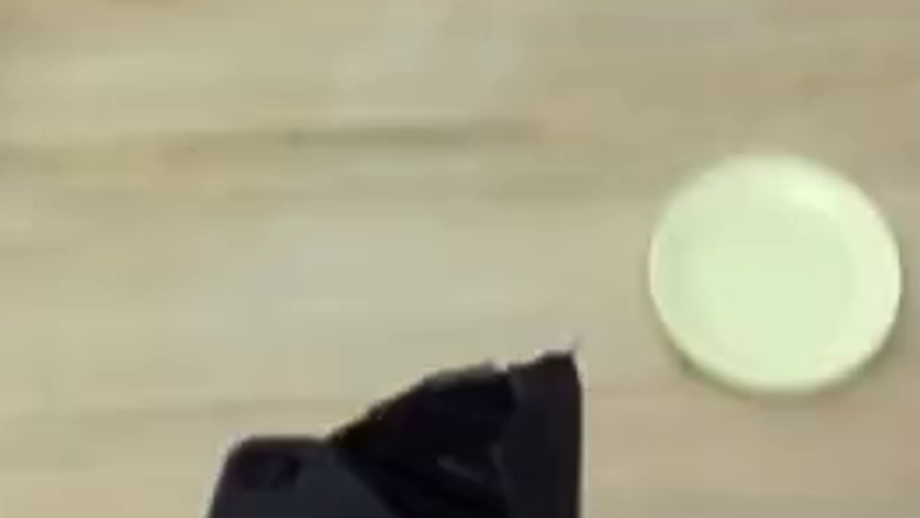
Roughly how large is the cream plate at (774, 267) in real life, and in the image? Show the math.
Real size: about 11.5 cm
Edge pixels: (648, 273), (900, 273)
Size in the image = 900 - 648 = 252 px
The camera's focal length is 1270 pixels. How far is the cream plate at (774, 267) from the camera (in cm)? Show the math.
Distance from the camera = focal length * real size / size in the image = 1270 * 11.5 / 252 = 58.0 cm
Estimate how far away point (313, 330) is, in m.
0.584
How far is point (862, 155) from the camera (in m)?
0.613
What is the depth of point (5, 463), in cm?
56.4
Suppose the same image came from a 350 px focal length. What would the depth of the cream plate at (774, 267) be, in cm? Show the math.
Distance from the camera = focal length * real size / size in the image = 350 * 11.5 / 252 = 16.0 cm
